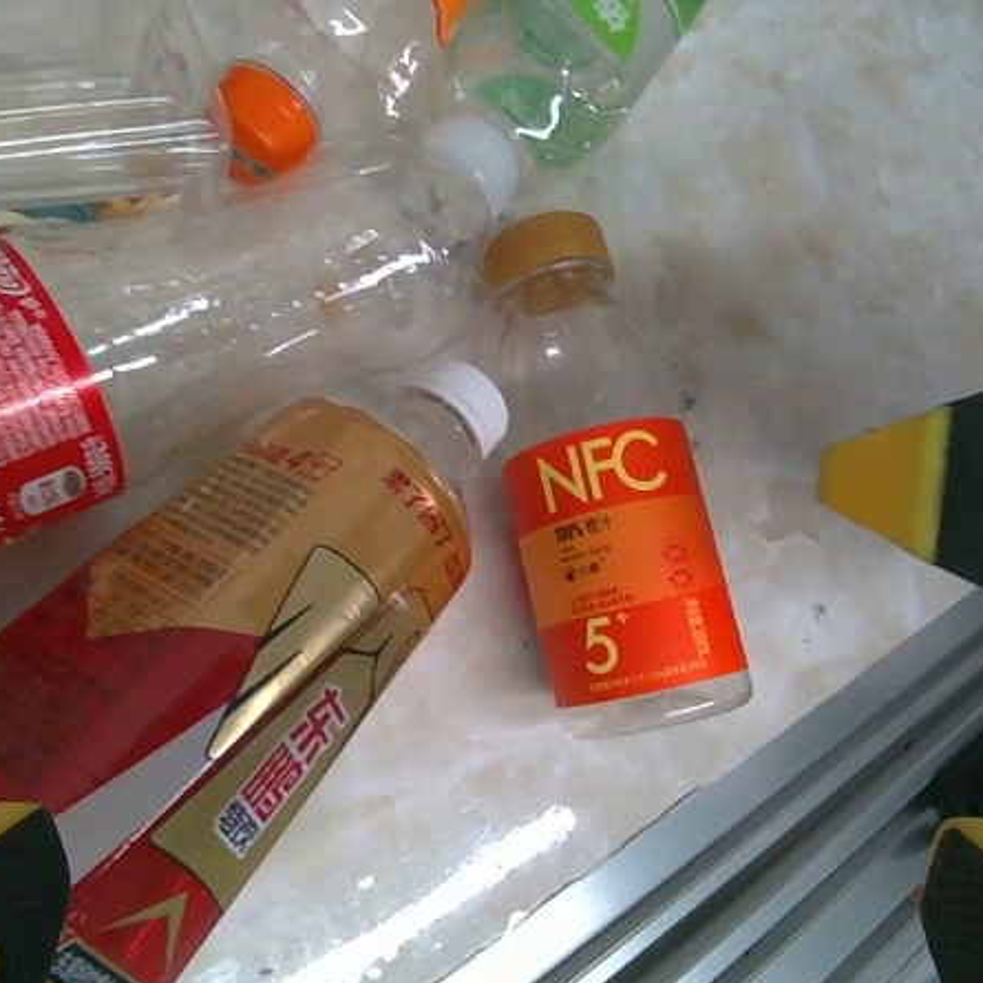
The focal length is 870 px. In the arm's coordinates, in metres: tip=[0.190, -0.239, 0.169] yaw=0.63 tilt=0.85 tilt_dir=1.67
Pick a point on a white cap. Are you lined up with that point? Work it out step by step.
White cap: pixel (469, 144)
Going straight down, the gripper lands at: (254, 810)
Offset right in the picture ≈ 0.054 m
Offset up in the picture ≈ 0.186 m
Picture right, in the arm's axes = (cos(yaw), sin(yaw)) = (cos(0.63), sin(0.63)) = (0.808, 0.589)
Picture up, in the arm's axes = (-sin(yaw), cos(yaw)) = (-0.589, 0.808)
Move = offset right * picture right + offset up * picture up = 0.054 * (0.808, 0.589) + 0.186 * (-0.589, 0.808) = (-0.066, 0.182) m
Target = tip + move = (0.190, -0.239) + (-0.066, 0.182) = (0.124, -0.057) m
Distance to move = sqrt((-0.066)^2 + 0.182^2) = 0.194 m
Lined up (within 0.02 m)? 0.194 >= 0.02, so no
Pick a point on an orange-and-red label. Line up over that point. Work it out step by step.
Orange-and-red label: pixel (621, 564)
Going straight down, the gripper lands at: (254, 810)
Offset right in the picture ≈ 0.097 m
Offset up in the picture ≈ 0.062 m
Picture right, in the arm's axes = (cos(yaw), sin(yaw)) = (cos(0.63), sin(0.63)) = (0.808, 0.589)
Picture up, in the arm's axes = (-sin(yaw), cos(yaw)) = (-0.589, 0.808)
Move = offset right * picture right + offset up * picture up = 0.097 * (0.808, 0.589) + 0.062 * (-0.589, 0.808) = (0.042, 0.107) m
Target = tip + move = (0.190, -0.239) + (0.042, 0.107) = (0.232, -0.132) m
Distance to move = sqrt(0.042^2 + 0.107^2) = 0.115 m
Lined up to begin with (within 0.02 m)? 0.115 >= 0.02, so no
